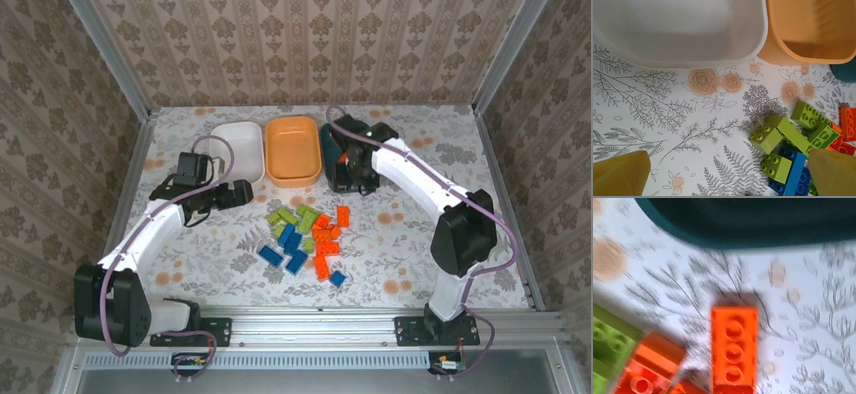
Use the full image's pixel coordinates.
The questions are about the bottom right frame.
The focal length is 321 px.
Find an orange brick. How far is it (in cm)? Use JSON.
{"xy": [734, 351], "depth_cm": 22.0}
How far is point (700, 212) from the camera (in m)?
0.201
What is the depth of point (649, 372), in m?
0.217
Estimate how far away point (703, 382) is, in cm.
23.8
